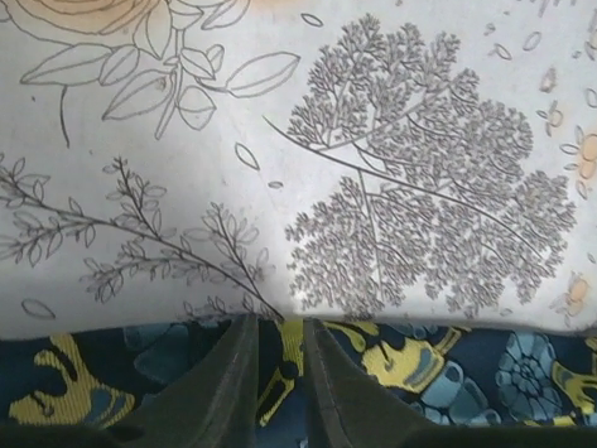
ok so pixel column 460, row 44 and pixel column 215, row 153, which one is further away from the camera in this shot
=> pixel column 460, row 44
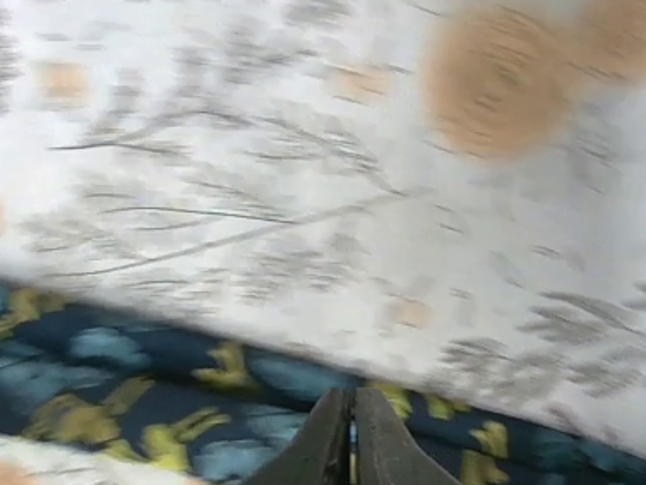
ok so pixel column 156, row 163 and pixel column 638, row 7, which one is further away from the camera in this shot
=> pixel column 156, row 163
